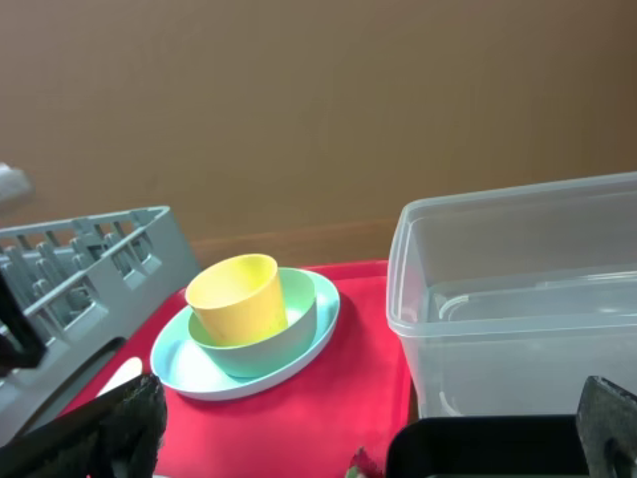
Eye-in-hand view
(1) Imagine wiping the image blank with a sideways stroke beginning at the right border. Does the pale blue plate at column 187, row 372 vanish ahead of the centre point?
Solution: no
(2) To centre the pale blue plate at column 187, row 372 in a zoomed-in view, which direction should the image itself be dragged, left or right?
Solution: right
